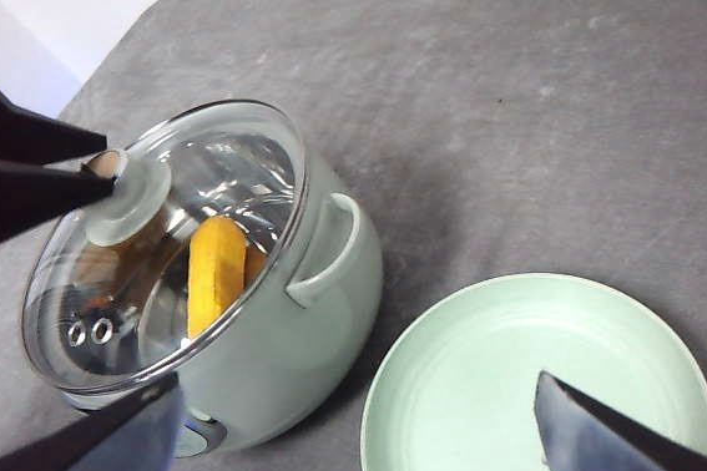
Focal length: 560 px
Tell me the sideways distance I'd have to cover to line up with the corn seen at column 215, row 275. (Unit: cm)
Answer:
left 10.8 cm
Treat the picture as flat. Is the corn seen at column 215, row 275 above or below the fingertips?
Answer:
above
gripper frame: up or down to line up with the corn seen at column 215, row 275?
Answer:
down
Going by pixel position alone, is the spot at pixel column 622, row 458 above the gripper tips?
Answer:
no
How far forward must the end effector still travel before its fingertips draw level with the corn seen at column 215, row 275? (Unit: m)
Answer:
approximately 0.278 m
